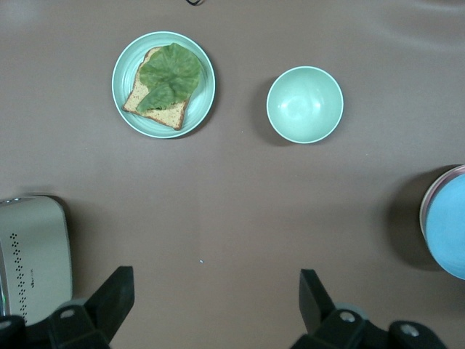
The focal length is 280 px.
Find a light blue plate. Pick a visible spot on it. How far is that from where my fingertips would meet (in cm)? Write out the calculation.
Where the fingertips would meet: at (217, 284), depth: about 16.4 cm
Light blue plate: at (126, 65), depth: about 54.1 cm
Forward = object depth - fingertip depth = 54.1 - 16.4 = 37.7 cm
Right of the fingertips: about -19.8 cm
Down from the fingertips: about -27.8 cm
Total distance = sqrt(forward^2 + right^2 + down^2) = sqrt(37.7^2 + (-19.8)^2 + (-27.8)^2) = 50.9 cm
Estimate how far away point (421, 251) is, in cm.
56.2
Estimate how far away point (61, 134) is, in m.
0.570
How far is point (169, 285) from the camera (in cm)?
58.9
